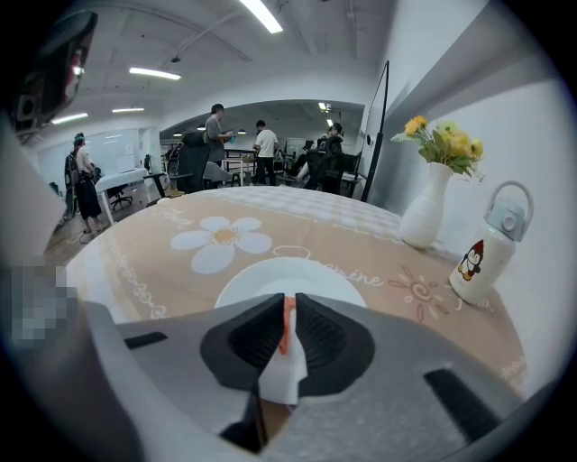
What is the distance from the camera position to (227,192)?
1.631 ft

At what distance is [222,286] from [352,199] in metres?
0.630

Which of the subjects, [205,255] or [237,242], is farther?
[237,242]

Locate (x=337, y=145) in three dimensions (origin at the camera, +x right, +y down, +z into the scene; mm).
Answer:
(429, -735, 1066)

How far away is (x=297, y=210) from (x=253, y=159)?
4008 millimetres

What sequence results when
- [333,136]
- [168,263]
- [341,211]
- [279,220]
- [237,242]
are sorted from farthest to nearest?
[333,136], [341,211], [279,220], [237,242], [168,263]

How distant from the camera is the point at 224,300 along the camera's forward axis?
0.121 meters

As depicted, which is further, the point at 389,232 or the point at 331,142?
the point at 331,142

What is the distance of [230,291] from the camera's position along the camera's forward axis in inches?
5.13

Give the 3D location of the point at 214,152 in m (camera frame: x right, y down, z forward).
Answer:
(-1.159, -1.163, 1.787)

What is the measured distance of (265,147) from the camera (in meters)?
3.045

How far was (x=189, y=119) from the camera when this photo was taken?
136.49 inches

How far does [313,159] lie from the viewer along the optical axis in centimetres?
147.7

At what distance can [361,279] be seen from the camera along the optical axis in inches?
7.01

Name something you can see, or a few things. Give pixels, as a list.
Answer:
- shrimp [287,324]

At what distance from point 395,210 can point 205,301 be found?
1.369m

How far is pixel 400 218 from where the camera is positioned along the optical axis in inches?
17.77

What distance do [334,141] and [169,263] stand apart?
4.183 feet
